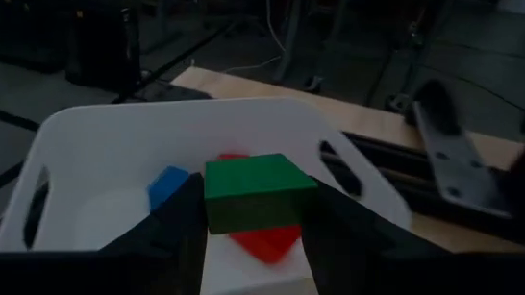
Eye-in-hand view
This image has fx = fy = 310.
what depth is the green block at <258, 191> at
89 millimeters.
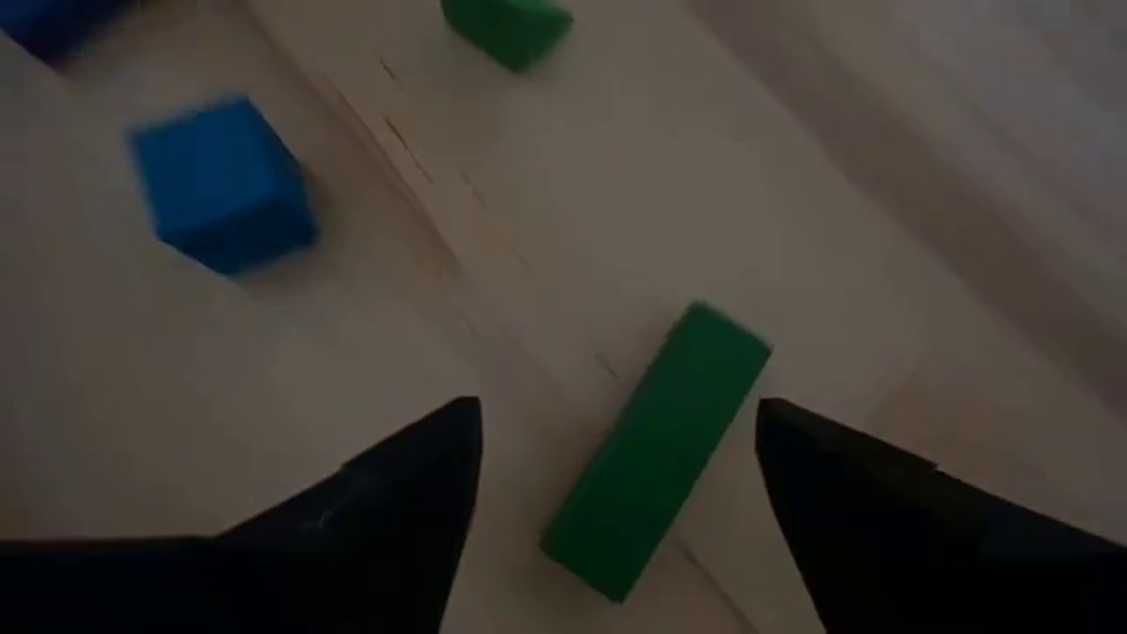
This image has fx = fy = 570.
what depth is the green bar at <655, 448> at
144 millimeters.
